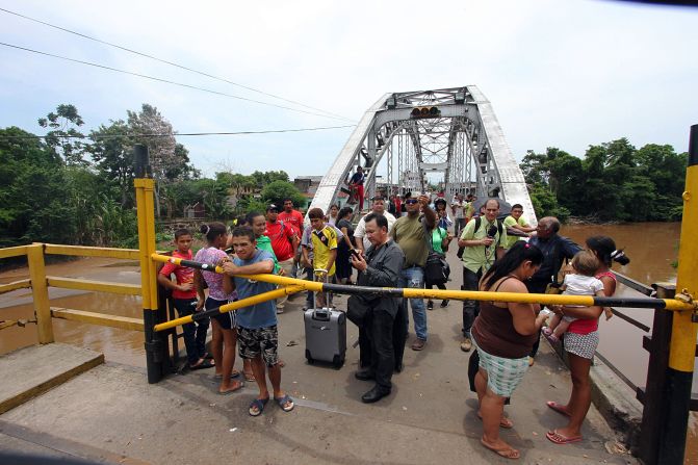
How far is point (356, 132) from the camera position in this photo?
1245cm

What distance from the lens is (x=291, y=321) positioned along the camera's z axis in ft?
14.1

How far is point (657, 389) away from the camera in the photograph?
1812mm

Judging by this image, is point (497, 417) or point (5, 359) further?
point (5, 359)

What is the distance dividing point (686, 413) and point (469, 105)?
45.6 feet

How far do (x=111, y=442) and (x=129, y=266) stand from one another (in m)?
14.9

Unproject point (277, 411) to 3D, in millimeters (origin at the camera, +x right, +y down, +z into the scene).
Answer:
(-502, 1252, 2424)

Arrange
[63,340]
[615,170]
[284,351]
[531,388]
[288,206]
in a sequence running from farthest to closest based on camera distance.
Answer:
[615,170] → [63,340] → [288,206] → [284,351] → [531,388]

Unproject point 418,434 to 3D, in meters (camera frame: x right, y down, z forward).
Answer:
(0.44, 1.26, 2.17)

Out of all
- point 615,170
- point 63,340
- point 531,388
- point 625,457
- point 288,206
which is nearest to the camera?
point 625,457

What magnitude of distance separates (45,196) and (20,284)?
1796 centimetres

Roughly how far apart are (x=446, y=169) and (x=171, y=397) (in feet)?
158

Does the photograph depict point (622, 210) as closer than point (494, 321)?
No

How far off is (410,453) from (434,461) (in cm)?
14

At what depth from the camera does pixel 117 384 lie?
8.98 feet

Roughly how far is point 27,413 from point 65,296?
29.6 feet

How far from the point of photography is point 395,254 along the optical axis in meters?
2.80

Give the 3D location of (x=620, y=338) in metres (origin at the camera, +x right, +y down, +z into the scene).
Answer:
(4.32, 1.69, 5.52)

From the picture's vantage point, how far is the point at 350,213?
535 cm

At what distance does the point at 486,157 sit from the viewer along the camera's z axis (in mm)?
14727

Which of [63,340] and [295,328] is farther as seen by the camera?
[63,340]

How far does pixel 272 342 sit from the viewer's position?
246cm

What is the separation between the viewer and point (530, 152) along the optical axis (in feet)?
118
